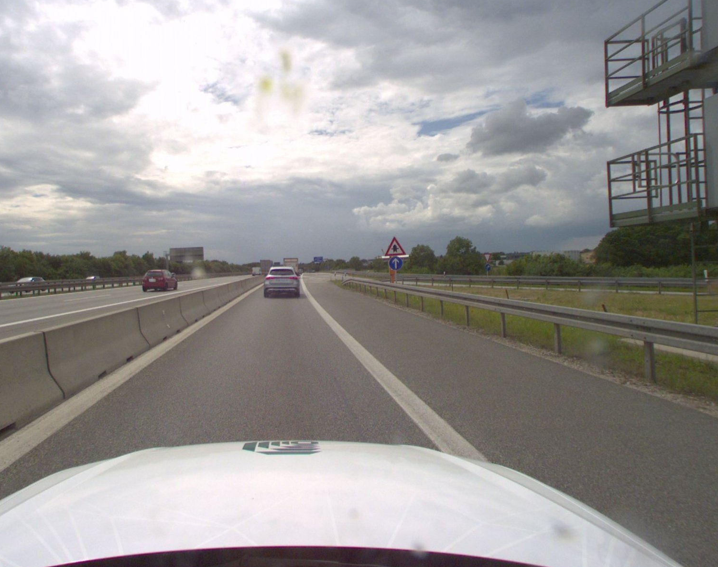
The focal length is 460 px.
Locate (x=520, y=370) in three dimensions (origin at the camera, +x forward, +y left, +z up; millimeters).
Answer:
(7171, -2184, -1215)

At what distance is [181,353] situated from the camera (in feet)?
26.5

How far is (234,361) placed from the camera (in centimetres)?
742

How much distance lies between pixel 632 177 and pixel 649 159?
401 millimetres

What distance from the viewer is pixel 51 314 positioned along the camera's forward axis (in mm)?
14769

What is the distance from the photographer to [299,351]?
8287 mm

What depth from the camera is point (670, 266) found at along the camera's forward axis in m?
41.3

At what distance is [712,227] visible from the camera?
9.48 m

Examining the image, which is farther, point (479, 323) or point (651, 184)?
point (479, 323)

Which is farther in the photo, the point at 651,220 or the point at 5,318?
the point at 5,318

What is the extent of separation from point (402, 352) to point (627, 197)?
5.22m

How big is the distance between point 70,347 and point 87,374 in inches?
16.0

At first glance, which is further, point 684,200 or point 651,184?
point 651,184

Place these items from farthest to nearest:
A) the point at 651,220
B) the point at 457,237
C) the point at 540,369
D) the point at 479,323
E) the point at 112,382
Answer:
1. the point at 457,237
2. the point at 479,323
3. the point at 651,220
4. the point at 540,369
5. the point at 112,382

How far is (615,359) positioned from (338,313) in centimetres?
850

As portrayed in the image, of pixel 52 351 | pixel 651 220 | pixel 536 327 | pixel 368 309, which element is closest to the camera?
pixel 52 351

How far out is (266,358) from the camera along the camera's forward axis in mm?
7727

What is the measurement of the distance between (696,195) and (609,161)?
1965 mm

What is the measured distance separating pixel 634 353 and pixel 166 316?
9286mm

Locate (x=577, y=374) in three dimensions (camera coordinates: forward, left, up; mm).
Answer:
(7079, -2881, -1213)

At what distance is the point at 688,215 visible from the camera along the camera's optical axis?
818cm

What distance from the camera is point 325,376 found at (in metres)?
6.50

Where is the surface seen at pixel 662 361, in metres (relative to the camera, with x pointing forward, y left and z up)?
(8.64, -4.76, -1.23)
